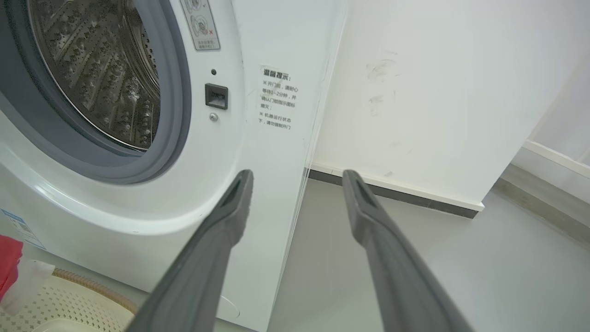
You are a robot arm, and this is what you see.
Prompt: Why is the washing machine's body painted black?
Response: The washing machine's body is actually white, not black.

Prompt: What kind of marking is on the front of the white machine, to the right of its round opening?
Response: There is a block of dark printed text in Chinese characters.

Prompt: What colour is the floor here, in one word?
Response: Grey

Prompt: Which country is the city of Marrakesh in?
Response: Morocco

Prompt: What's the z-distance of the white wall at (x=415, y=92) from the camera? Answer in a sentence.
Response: The white wall at (x=415, y=92) lies at roughly 73.1 centimetres from the camera.

